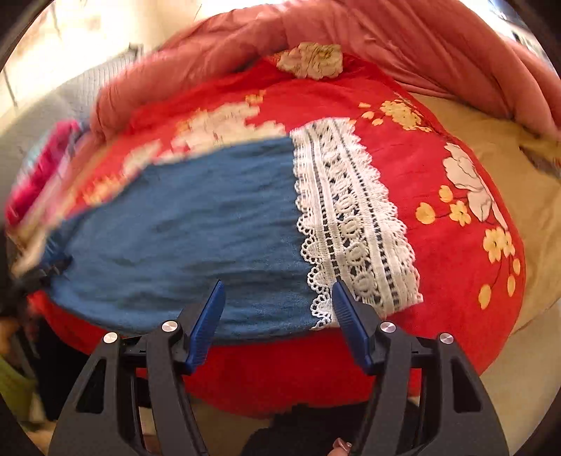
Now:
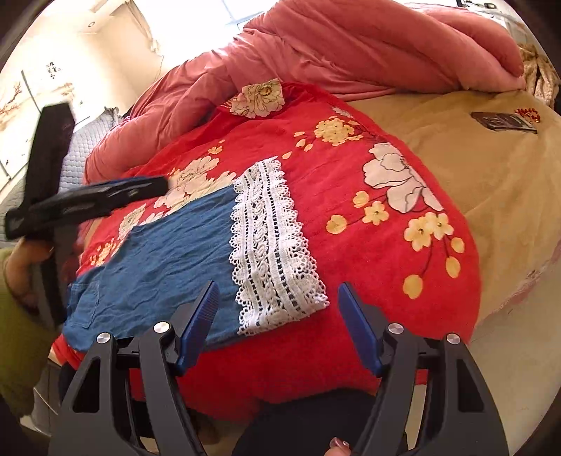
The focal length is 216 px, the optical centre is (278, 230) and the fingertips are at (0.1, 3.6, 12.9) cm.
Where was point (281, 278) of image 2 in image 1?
[384, 270]
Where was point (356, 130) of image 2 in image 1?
[422, 121]
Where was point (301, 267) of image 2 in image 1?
[408, 259]
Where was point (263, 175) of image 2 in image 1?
[336, 135]
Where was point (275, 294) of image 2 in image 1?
[374, 288]
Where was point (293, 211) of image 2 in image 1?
[383, 185]
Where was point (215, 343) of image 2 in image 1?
[272, 337]
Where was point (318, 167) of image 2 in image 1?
[394, 145]
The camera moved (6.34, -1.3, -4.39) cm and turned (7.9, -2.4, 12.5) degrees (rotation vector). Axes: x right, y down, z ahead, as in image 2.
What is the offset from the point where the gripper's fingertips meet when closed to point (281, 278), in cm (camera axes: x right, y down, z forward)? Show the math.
In image 1: (384, 270)
Lens distortion: significant, but it mostly cancels in the depth
With the camera's turn undone = (384, 270) rotated by (-7.9, 2.4, -12.5) degrees = (409, 276)
Parallax in x = 409 − 281 = 128 px
Pixels from centre = 409 − 278 = 131 px
Depth = (focal length × move right − pixels from centre × move ahead) / parallax = (216 × 6.34 − 131 × (-4.39)) / 128 = (1369.44 − (-575.09)) / 128 = 1944.53 / 128 = 15.2 cm
Right of the camera = (x − centre x) × depth / focal length = (281 − 278) × 15.2 / 216 = 0.2 cm
Down from the camera = (y − centre y) × depth / focal length = (278 − 230) × 15.2 / 216 = 3.4 cm
From the fingertips = (right, down, depth) − fingertips = (0.2, 3.4, 15.2) − (0.1, 3.6, 12.9) = (0.1, -0.2, 2.3) cm
Between the fingers? no
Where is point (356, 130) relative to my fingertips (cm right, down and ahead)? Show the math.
In image 1: (422, 121)
Lens distortion: too large to triangulate
Estimated depth ≈ 28.0 cm
Right of the camera ≈ 11.4 cm
Down from the camera ≈ -14.9 cm
From the fingertips = (right, down, depth) − fingertips = (11.4, -14.9, 28.0) − (0.1, 3.6, 12.9) = (11.3, -18.5, 15.1) cm
Between the fingers? no
